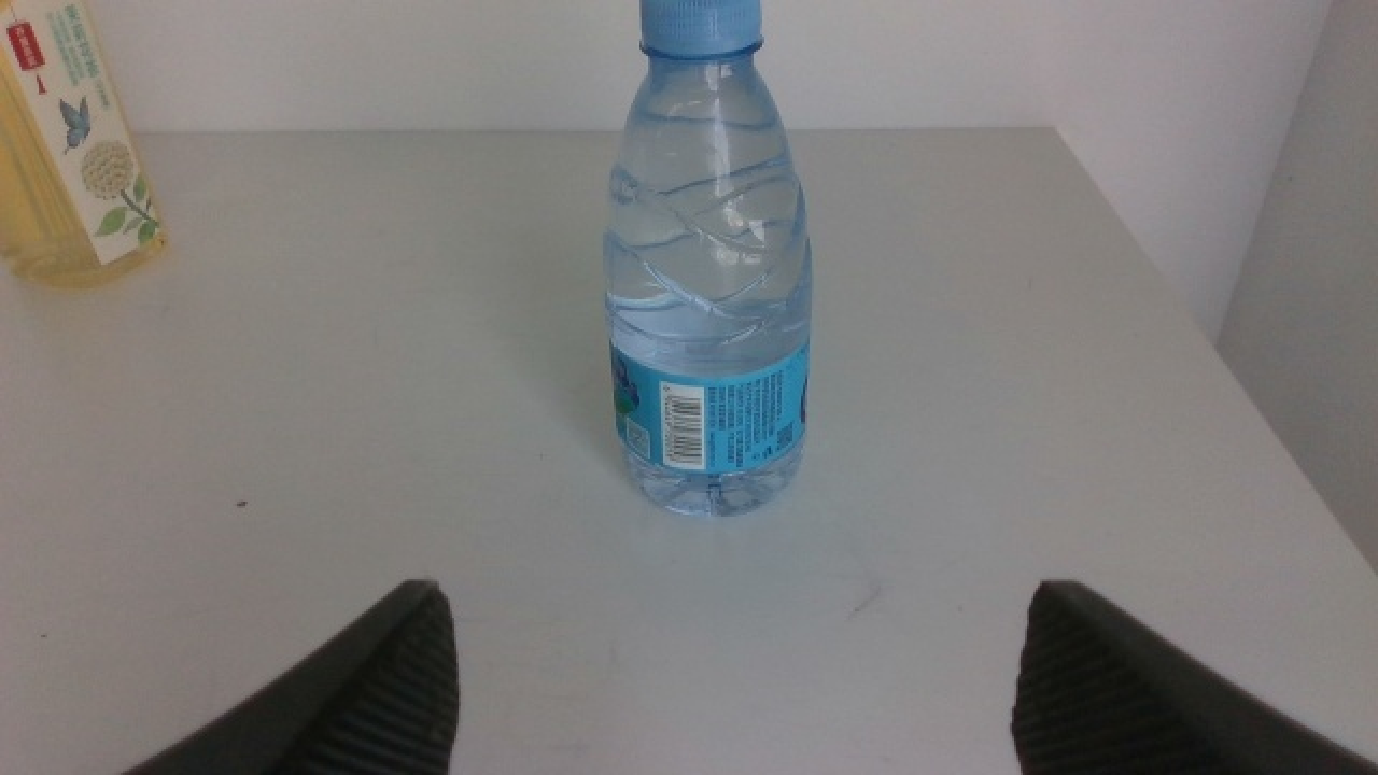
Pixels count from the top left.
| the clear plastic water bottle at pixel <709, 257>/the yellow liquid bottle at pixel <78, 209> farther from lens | The yellow liquid bottle |
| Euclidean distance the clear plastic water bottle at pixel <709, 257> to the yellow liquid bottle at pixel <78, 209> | 33.4 cm |
